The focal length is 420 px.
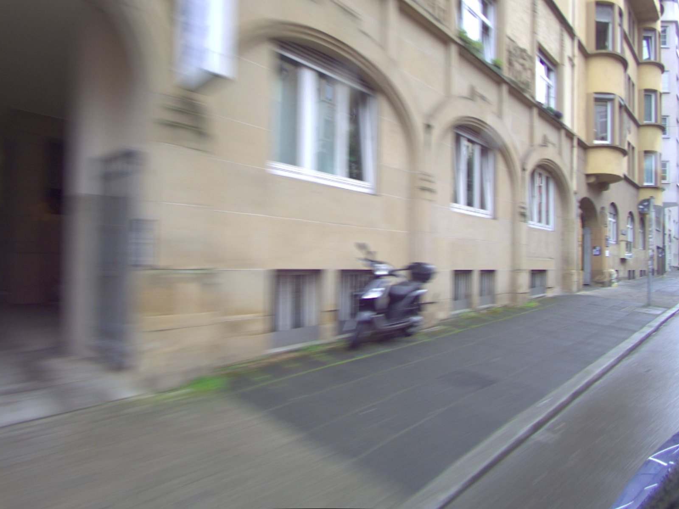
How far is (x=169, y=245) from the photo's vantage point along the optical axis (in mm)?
3941

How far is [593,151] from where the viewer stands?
15.1 metres

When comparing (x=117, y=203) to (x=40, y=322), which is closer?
(x=117, y=203)

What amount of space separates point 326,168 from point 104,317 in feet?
11.6

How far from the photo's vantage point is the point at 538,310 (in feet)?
31.4

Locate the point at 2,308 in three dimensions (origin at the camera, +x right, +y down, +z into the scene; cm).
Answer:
(-610, 94, 741)

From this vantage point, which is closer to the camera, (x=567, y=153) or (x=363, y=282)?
(x=363, y=282)

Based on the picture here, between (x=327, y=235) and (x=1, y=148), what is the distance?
27.2 feet

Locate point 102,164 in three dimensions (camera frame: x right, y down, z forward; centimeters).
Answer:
(-263, -96, 456)

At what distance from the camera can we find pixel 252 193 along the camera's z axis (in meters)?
4.85

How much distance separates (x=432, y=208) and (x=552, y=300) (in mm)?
5864

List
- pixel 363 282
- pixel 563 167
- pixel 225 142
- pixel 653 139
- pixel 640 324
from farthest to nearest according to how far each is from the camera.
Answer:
1. pixel 653 139
2. pixel 563 167
3. pixel 640 324
4. pixel 363 282
5. pixel 225 142

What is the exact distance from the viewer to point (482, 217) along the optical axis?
914 centimetres

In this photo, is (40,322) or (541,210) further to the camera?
(541,210)

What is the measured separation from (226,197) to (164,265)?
1049mm

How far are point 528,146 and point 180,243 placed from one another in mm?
9908

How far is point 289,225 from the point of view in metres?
5.22

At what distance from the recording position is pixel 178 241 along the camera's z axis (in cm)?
399

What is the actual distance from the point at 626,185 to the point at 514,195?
13089mm

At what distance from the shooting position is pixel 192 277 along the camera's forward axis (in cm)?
408

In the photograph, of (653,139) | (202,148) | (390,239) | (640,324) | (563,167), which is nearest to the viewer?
(202,148)

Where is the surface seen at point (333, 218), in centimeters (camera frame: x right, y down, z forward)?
(-9, -48, 582)

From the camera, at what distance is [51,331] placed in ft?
18.9
